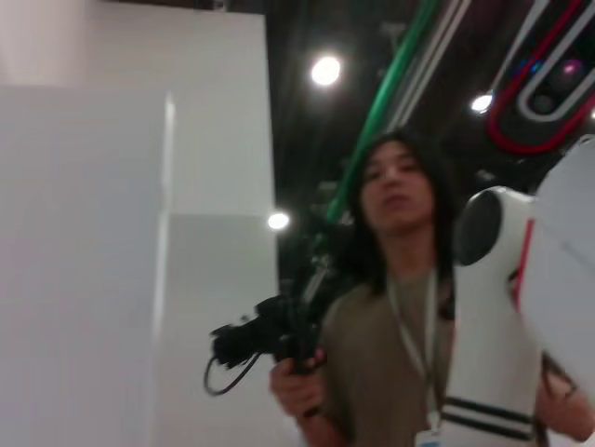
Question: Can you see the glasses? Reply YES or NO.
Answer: NO

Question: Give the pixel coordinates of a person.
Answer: (390, 306)

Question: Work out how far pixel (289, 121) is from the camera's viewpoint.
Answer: about 443 cm

